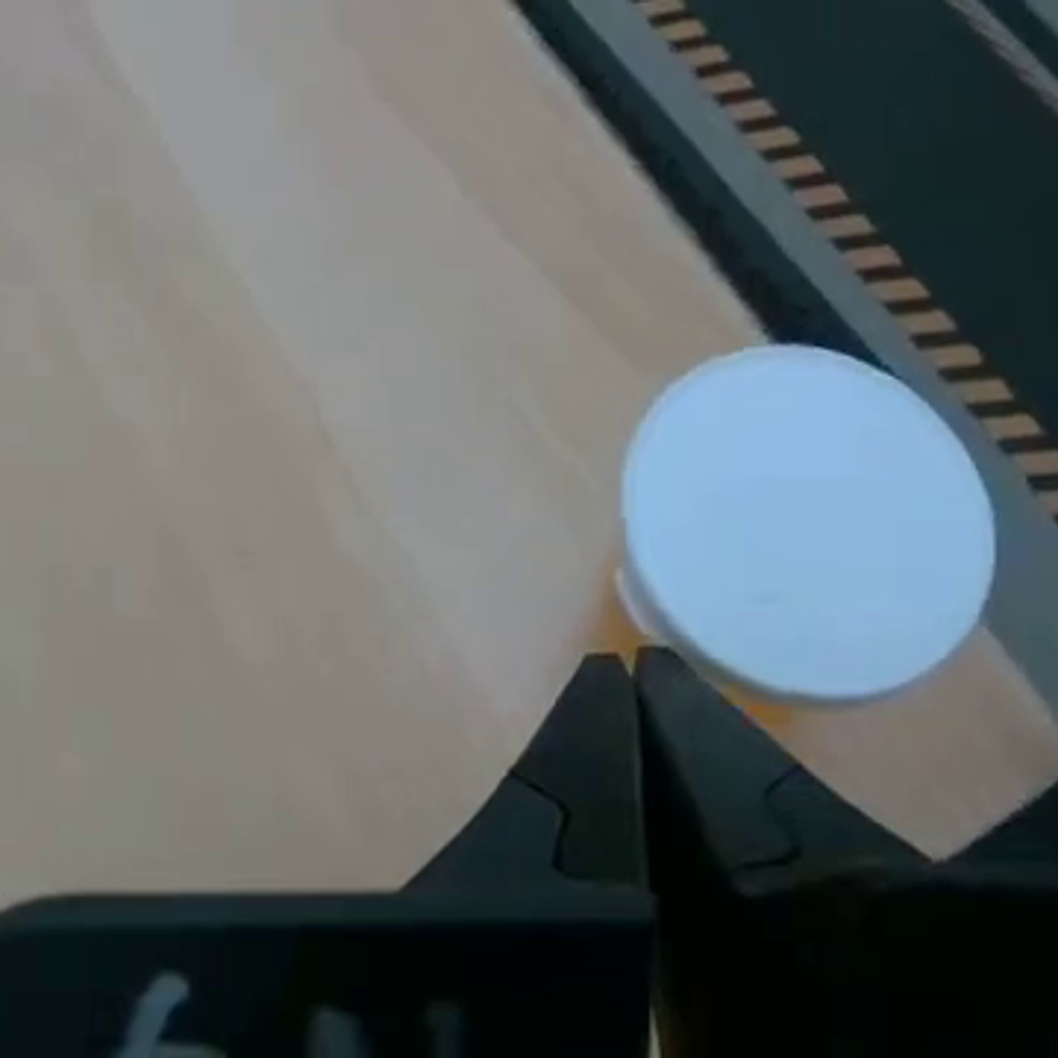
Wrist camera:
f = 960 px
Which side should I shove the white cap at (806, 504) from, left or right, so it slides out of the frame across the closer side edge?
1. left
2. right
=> 1
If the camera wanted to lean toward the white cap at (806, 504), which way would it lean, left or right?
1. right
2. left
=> 1
